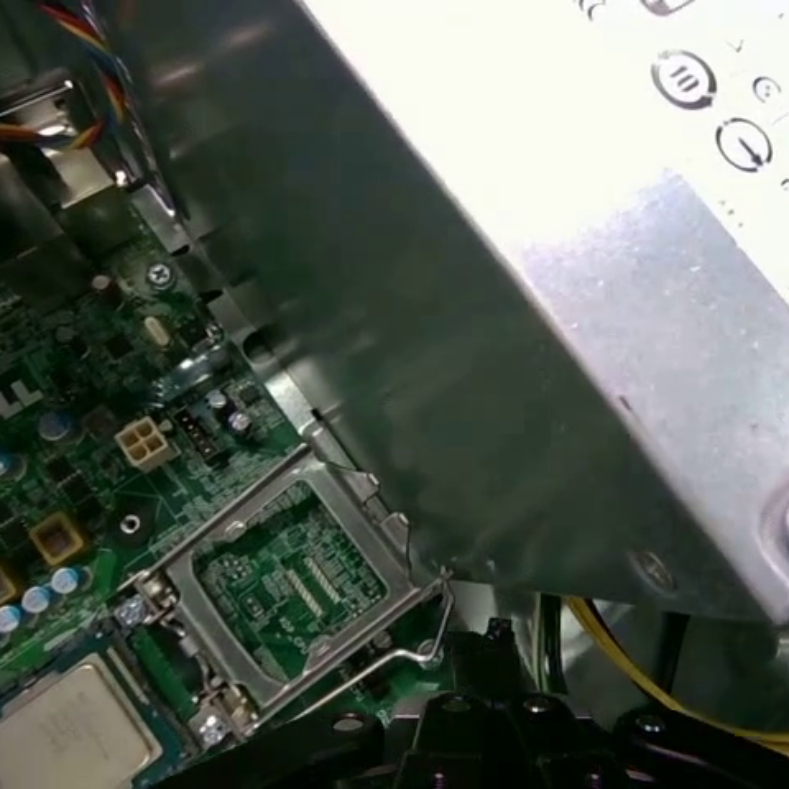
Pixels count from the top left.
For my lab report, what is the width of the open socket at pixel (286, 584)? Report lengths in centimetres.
approximately 5.5 cm

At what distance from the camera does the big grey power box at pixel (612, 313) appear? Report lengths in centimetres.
approximately 5.3 cm

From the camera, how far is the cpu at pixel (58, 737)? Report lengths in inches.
approximately 6.0 in

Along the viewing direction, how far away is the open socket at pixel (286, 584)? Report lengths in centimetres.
approximately 17.7 cm

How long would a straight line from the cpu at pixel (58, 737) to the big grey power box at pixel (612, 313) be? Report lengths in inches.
approximately 6.6 in

